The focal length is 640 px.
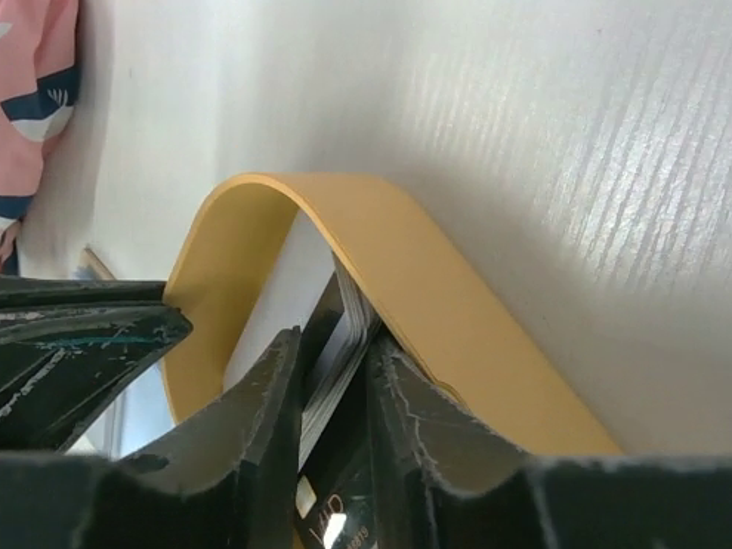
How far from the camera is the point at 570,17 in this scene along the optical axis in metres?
0.139

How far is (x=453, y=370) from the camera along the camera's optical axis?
0.417ft

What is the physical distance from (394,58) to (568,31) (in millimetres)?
51

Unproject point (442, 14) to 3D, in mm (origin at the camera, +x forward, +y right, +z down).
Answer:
(161, 19, -66)

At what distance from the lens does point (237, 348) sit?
0.689 ft

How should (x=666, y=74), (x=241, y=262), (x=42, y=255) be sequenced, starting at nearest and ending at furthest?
(x=666, y=74)
(x=241, y=262)
(x=42, y=255)

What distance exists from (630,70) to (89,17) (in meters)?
0.271

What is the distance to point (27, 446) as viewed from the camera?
189 mm

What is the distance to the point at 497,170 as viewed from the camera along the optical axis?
157mm

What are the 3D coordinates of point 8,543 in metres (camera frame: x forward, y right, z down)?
(0.030, -0.018, 0.013)

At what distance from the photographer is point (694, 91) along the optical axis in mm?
124

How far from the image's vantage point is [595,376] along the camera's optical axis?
14.6 centimetres

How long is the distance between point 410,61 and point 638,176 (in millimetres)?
69

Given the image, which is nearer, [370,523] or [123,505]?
[123,505]

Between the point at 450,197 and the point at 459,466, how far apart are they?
0.341 feet

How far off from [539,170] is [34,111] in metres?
0.245

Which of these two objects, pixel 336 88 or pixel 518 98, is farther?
pixel 336 88

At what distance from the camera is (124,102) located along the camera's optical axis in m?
0.291

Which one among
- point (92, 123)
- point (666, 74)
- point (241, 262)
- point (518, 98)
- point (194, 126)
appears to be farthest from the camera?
point (92, 123)

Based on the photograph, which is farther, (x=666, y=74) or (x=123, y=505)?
(x=666, y=74)

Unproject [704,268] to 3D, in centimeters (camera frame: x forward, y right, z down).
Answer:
(12.7, 6.6, -0.1)

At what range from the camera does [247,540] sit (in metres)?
0.061

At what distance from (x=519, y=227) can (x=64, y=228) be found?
0.303 m
